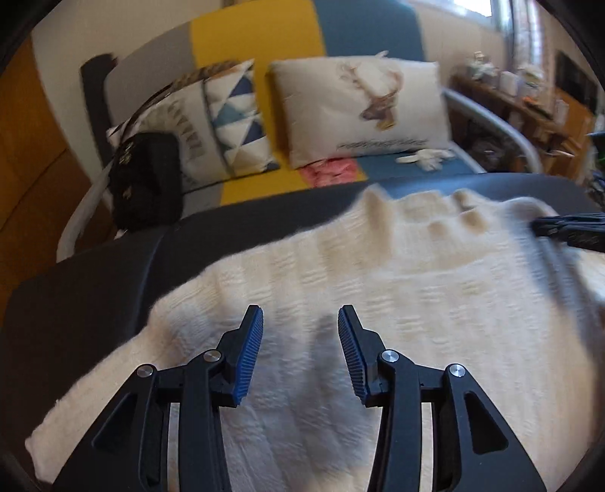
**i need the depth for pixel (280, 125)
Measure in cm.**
59.3 cm

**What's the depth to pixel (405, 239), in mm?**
162 mm

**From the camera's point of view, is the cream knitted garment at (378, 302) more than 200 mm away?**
No

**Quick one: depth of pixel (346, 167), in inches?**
22.3 in

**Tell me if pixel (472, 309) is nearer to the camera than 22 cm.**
Yes

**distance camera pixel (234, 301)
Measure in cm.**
14.6 cm

